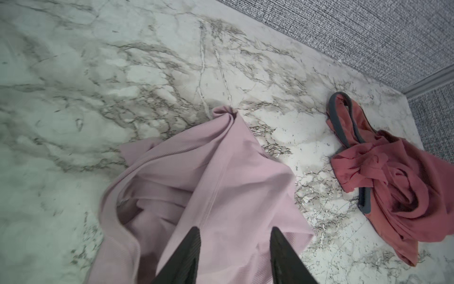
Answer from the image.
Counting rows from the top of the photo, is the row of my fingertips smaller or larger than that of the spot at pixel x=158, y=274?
smaller
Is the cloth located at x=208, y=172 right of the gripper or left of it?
left
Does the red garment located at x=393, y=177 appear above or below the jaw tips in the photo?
above
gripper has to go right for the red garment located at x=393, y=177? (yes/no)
yes
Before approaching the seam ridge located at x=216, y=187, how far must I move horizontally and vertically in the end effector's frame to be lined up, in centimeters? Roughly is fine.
2 cm to the left; 4 cm down
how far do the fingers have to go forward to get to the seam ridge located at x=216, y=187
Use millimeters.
approx. 84 mm
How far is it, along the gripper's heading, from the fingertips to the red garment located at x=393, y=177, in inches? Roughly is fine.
approx. 8 in
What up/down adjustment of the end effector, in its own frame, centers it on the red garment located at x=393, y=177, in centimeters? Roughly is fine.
11 cm down
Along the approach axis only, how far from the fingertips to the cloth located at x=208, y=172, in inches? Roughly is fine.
approx. 4 in
